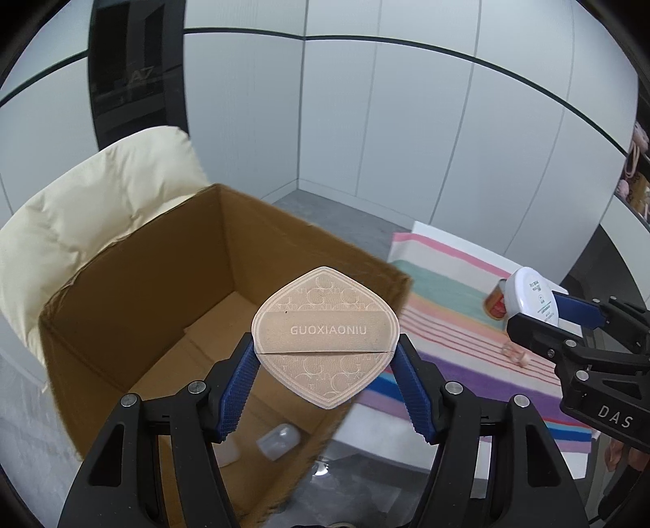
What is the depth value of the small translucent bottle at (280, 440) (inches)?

About 10.5 inches.

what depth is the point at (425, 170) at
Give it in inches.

About 44.3 inches.

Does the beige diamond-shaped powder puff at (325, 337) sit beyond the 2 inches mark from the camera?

Yes.

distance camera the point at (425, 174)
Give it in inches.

About 44.7 inches.

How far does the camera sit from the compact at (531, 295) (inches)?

About 4.8 inches.

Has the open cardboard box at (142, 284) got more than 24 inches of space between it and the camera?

No.

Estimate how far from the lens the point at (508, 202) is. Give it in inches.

About 37.5 inches.

